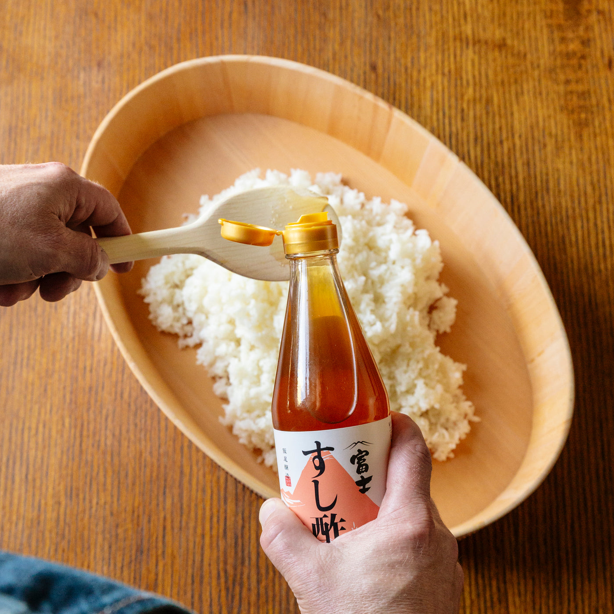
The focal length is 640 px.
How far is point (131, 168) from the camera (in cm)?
58.0
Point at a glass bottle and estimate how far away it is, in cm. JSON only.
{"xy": [323, 388], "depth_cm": 36.5}
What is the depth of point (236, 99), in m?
0.579
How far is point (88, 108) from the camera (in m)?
0.588
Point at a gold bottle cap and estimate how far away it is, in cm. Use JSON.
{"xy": [292, 234], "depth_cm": 35.3}
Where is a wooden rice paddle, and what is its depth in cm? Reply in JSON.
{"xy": [222, 248], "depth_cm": 46.2}
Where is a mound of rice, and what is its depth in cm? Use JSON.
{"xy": [376, 299], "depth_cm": 53.0}
